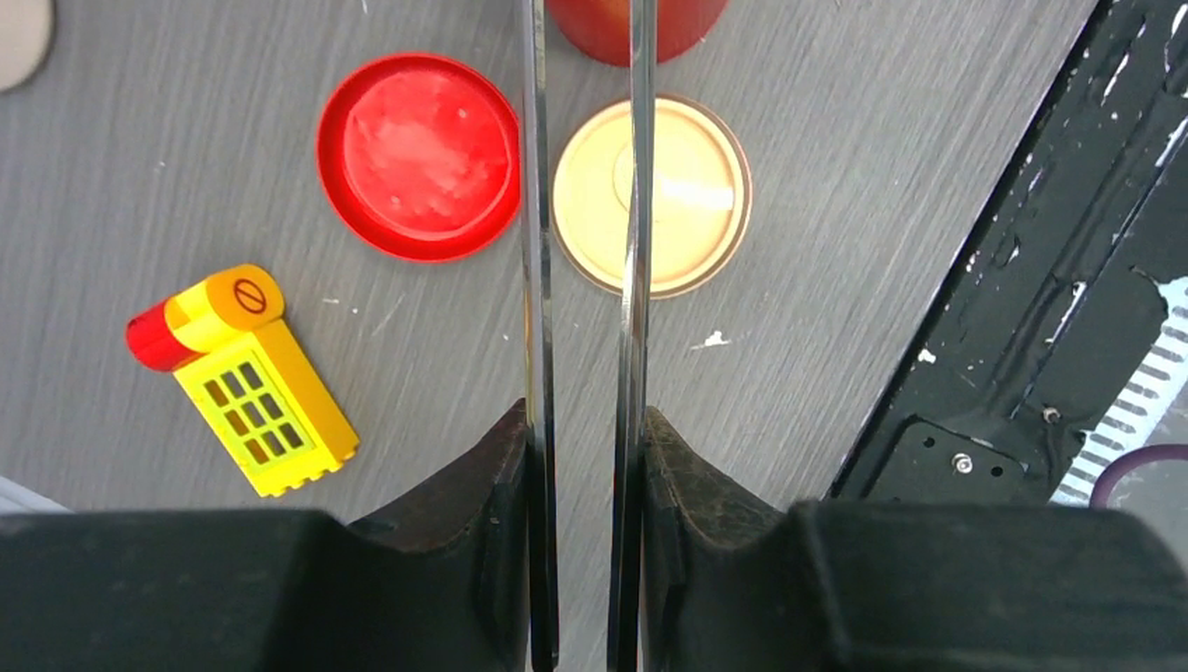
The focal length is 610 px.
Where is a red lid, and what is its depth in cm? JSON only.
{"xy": [418, 132], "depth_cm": 33.2}
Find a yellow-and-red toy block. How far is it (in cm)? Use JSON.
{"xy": [212, 336], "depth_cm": 35.0}
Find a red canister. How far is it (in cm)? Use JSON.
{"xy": [682, 28], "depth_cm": 30.5}
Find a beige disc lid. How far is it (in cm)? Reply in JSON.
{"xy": [703, 174], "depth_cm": 33.4}
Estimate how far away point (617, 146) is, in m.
0.337
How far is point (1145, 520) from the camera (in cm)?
33.5
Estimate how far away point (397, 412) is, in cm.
40.2
